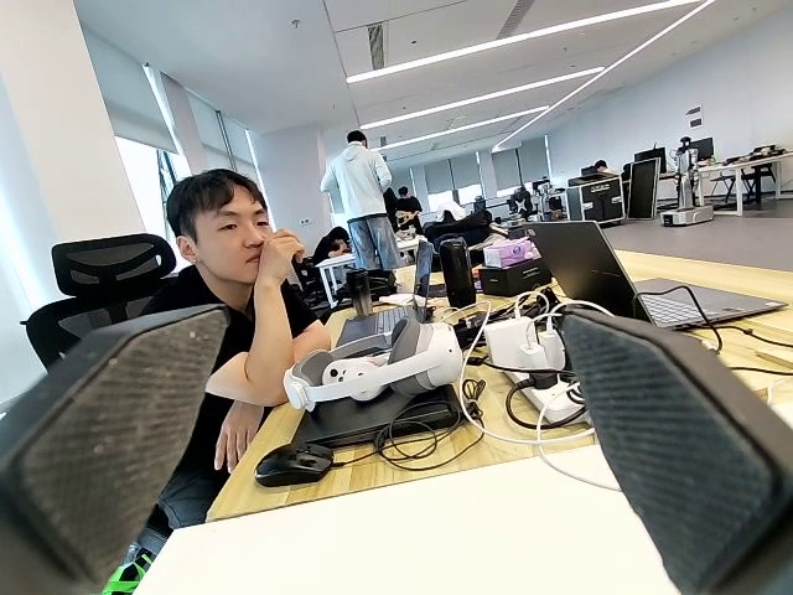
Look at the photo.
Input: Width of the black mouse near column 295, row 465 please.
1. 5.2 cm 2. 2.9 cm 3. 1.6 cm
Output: 1
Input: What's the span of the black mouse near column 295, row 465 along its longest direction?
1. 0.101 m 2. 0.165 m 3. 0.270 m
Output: 1
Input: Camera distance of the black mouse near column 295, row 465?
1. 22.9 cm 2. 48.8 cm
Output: 2
